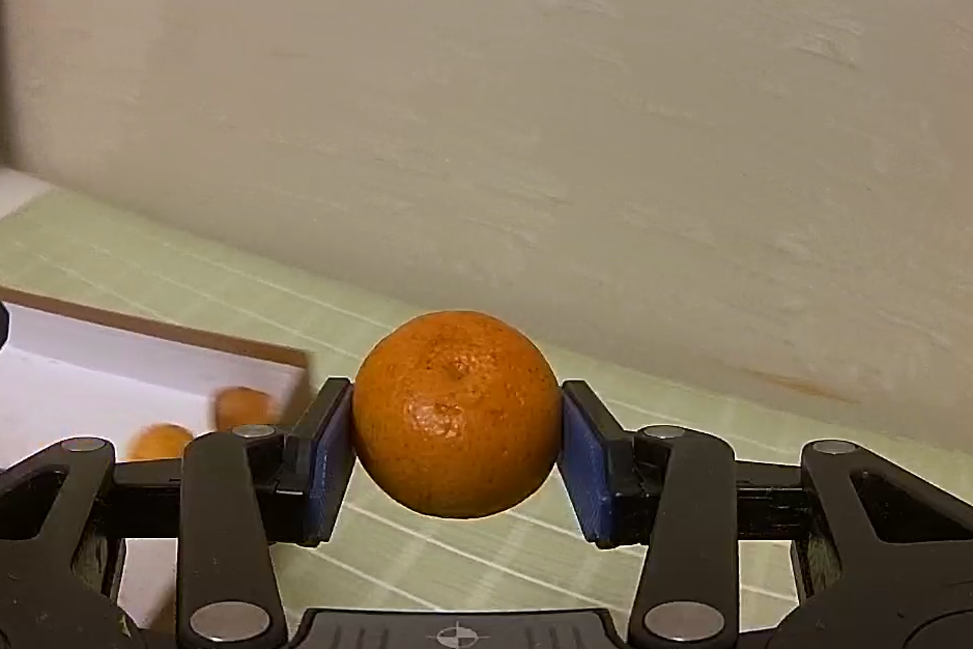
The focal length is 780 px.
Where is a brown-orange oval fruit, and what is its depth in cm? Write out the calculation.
Location: (455, 395)
Endpoints: (352, 414), (561, 414)
Apparent size = 561 - 352 = 209 px
Real size ≈ 3.5 cm
Depth = focal length × real size / apparent size = 780 × 3.5 / 209 = 13.1 cm
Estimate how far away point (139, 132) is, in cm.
64.0
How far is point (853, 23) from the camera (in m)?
0.368
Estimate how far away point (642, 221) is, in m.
0.465
